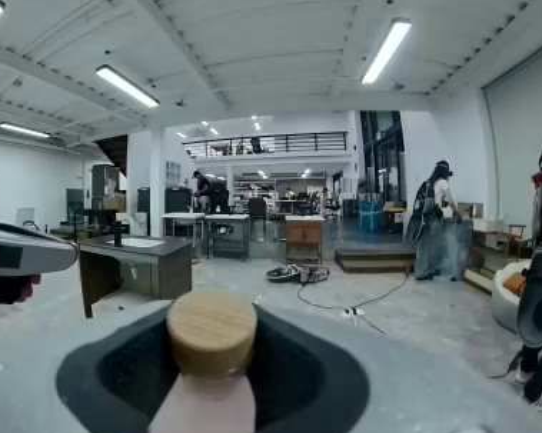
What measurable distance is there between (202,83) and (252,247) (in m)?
2.909

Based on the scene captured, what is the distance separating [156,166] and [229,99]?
198.9 cm

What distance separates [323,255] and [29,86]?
19.047 ft

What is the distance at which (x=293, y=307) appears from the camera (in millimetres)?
2210

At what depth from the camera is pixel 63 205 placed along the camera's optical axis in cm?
427.8

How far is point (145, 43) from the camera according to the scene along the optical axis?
1714 mm

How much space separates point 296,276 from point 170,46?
10.398 ft

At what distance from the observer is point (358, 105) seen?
3670 millimetres

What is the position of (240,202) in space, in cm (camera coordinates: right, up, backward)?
(-82.3, 39.6, -599.3)

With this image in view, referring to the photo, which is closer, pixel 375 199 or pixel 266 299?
pixel 266 299

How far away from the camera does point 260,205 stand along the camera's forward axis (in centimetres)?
497.6

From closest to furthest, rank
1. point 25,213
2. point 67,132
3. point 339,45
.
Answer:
point 339,45 → point 25,213 → point 67,132

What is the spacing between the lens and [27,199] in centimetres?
320.9

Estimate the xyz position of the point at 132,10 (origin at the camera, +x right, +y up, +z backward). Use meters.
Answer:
(-1.163, 1.938, -1.202)

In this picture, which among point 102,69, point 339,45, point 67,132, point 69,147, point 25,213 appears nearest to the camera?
point 102,69

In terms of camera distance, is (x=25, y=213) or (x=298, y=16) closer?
(x=298, y=16)

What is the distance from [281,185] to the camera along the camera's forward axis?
6134mm

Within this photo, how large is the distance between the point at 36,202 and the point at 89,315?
16.639ft

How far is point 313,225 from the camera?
11.686 feet

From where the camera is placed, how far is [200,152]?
543.3cm

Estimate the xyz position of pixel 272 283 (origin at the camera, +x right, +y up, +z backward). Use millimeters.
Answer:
(37, -877, -2836)

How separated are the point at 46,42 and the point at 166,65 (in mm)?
1558
